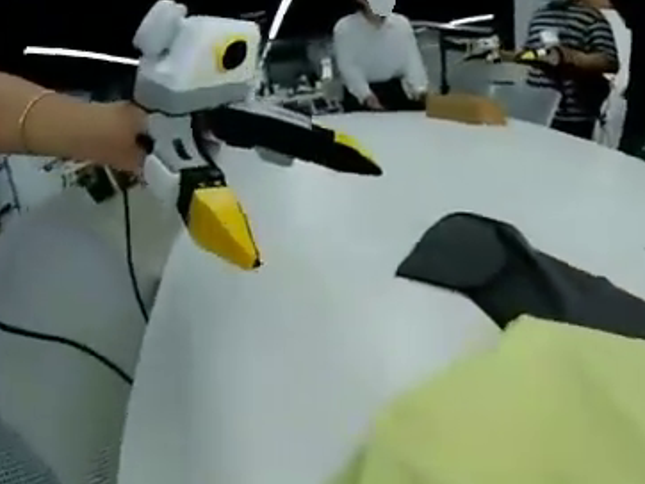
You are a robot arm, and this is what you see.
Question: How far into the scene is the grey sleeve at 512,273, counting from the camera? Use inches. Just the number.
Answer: 12.0

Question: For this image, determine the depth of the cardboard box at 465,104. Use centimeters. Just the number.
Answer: 121.1

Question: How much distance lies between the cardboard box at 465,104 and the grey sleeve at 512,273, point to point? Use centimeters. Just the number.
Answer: 109.7

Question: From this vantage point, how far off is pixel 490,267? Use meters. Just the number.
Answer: 0.313

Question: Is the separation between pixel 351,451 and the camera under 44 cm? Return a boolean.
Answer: true

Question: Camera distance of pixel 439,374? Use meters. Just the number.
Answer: 0.218

